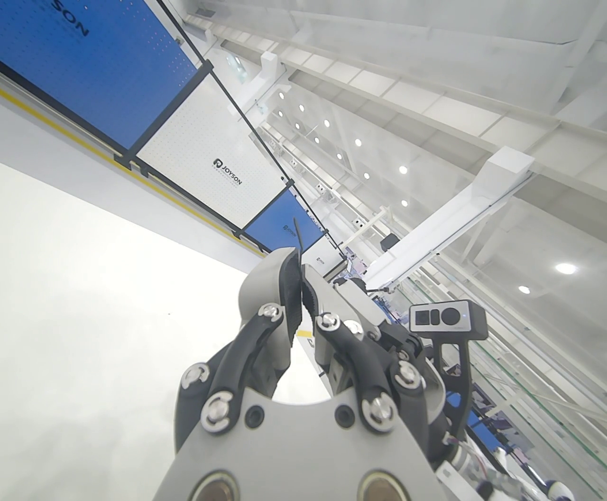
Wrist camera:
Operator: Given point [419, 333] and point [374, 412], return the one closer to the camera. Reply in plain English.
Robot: Point [374, 412], by the look of it.
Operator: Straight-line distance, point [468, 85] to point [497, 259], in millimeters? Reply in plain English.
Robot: approx 2747 mm
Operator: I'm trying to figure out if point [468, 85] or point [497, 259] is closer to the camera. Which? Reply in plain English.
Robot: Point [468, 85] is the nearer one.
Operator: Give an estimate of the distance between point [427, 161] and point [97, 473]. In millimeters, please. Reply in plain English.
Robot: Somewhere around 4579 mm.
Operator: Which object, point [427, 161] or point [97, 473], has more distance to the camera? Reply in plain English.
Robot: That's point [427, 161].
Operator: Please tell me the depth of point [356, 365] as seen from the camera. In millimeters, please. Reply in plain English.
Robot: Its depth is about 75 mm.
